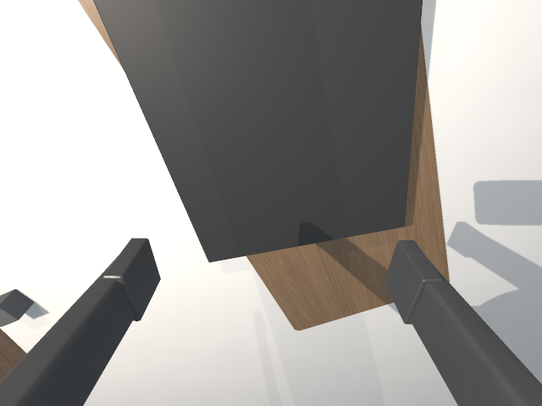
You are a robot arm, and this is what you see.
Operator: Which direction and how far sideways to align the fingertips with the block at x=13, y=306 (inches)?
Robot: 11.3 inches to the left
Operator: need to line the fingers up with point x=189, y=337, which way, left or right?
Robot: left
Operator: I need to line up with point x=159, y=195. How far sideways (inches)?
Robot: 4.2 inches to the left
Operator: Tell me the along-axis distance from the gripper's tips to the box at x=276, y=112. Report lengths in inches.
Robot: 4.2 inches
